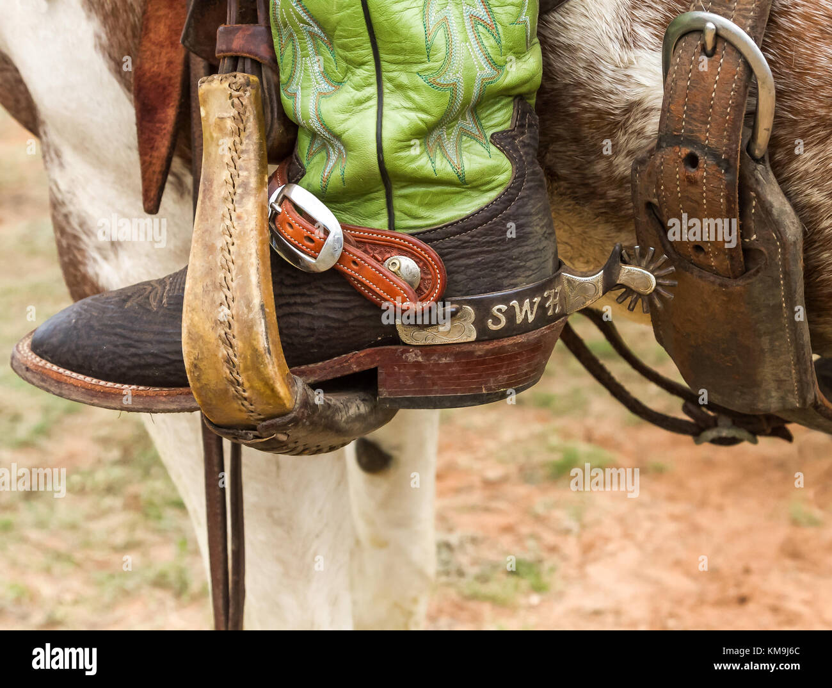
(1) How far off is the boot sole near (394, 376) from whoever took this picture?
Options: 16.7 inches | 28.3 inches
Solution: 28.3 inches
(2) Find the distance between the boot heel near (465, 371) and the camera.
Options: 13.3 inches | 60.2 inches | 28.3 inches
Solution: 28.3 inches
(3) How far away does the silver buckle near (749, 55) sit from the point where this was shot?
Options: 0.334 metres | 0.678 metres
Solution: 0.678 metres
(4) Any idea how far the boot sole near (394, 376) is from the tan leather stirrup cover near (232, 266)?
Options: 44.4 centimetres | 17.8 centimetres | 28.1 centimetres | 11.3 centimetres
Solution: 11.3 centimetres
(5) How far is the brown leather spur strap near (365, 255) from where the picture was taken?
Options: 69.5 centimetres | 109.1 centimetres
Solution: 69.5 centimetres
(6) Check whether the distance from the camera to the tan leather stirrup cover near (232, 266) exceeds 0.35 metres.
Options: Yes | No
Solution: Yes
